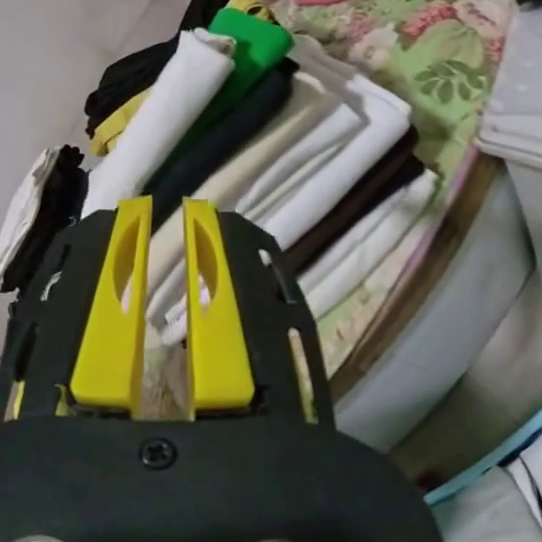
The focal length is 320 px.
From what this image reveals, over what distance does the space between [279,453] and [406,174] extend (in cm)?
30.0

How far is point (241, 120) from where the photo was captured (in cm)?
20.5

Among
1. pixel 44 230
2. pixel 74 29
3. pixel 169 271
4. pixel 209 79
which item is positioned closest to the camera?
pixel 209 79

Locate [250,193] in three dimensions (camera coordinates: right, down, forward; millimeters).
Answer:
(-15, -60, 250)

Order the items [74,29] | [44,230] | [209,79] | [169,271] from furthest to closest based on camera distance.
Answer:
[74,29]
[44,230]
[169,271]
[209,79]

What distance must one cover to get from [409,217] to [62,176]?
639 mm

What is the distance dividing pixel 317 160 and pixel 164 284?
0.578 ft

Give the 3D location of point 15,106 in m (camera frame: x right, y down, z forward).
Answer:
(-1.377, -0.872, 1.207)

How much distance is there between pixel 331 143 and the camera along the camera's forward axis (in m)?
0.237

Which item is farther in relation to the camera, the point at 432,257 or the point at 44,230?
the point at 44,230

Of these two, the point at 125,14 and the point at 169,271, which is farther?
the point at 125,14

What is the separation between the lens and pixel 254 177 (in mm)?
238

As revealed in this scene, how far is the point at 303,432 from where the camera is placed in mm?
58

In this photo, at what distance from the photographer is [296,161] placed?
238 millimetres

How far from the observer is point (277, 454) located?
2.13 inches

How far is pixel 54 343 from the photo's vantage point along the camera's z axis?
0.061m

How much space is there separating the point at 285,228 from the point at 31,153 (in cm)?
180.2

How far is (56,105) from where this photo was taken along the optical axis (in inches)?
51.75

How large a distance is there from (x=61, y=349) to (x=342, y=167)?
0.807 feet

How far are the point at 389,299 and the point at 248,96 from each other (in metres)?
0.250

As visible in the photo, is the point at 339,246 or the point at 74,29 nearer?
the point at 339,246

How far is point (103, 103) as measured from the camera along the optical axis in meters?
0.393

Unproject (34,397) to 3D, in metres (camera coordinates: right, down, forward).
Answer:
(-0.045, 0.029, 0.052)
